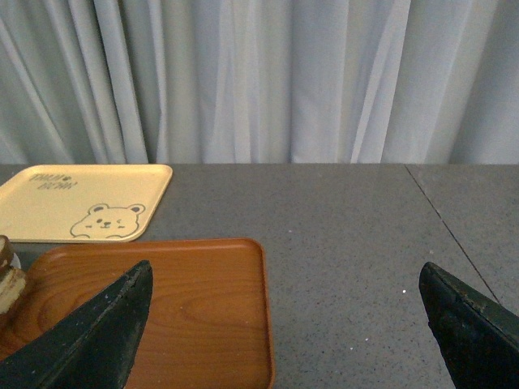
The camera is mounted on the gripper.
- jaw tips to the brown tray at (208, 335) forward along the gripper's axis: 150 mm
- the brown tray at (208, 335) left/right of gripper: left
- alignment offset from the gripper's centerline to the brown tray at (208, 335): left by 64 mm; down by 233 mm
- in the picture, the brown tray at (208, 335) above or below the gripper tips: below
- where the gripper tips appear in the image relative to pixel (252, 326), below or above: above
